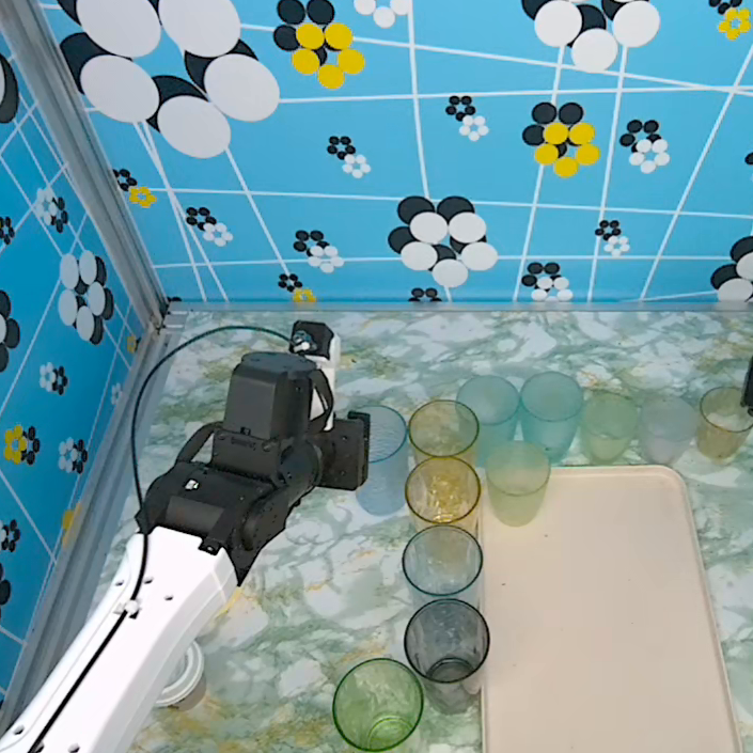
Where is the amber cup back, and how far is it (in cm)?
(456, 429), 97.4 cm
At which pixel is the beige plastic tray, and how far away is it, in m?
(574, 657), 0.879 m
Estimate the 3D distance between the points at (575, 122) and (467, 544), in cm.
56.7
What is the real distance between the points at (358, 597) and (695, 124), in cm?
73.9
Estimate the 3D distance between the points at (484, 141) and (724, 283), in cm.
45.6
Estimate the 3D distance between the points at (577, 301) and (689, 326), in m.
0.185
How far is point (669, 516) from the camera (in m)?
1.010
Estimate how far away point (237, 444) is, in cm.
57.7
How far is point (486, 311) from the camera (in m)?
1.226
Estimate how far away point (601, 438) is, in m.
1.042
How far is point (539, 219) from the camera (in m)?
1.154
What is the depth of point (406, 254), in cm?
119.9
